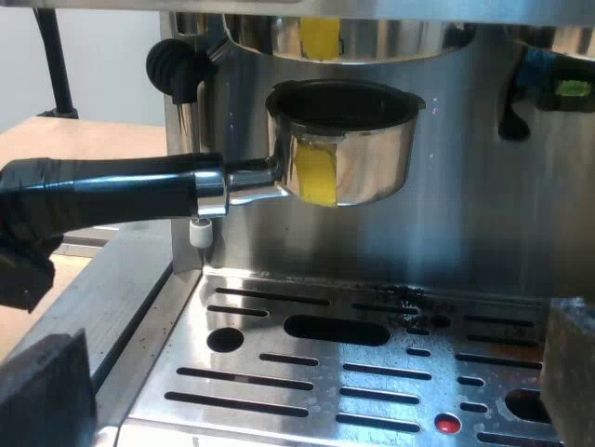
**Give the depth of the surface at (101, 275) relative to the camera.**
Close to 351 millimetres.

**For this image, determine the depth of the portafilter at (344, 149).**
I'd estimate 202 millimetres.

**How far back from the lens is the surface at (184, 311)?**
I'd estimate 314 millimetres.

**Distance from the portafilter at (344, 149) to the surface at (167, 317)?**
161 millimetres

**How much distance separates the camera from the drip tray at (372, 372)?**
Roughly 275 millimetres.

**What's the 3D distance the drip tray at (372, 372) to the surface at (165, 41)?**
Approximately 188 millimetres.

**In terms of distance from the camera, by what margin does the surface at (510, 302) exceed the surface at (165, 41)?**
45 millimetres farther.

